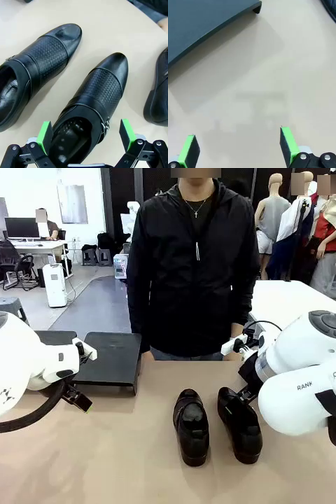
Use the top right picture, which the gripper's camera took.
> What's the range from the camera to the spot at pixel (286, 89)?
The spot at pixel (286, 89) lies at roughly 24.6 cm from the camera.
> Out of the stand at (182, 28) and the spot at pixel (274, 127), which is closer in?
Of the two, the stand at (182, 28) and the spot at pixel (274, 127), the one nearest the camera is the stand at (182, 28).
> Say the depth of the spot at pixel (253, 61).
The spot at pixel (253, 61) lies at roughly 25.6 cm from the camera.
> Compute the norm of the vector from the stand at (182, 28) to the spot at pixel (253, 61).
From the stand at (182, 28) to the spot at pixel (253, 61) it is 12.9 cm.
